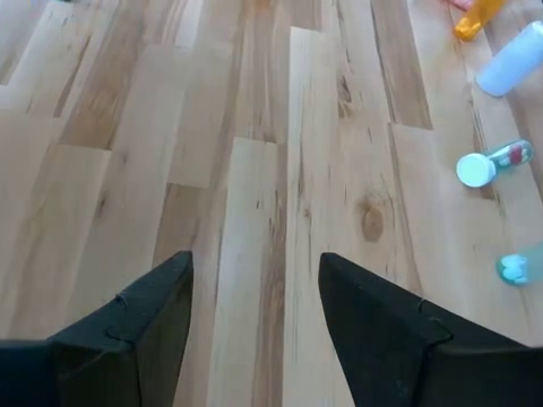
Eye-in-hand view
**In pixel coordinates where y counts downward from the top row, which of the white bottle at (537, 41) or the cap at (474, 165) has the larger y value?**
the cap

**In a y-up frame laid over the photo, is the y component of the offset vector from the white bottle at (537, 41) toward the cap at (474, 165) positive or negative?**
negative

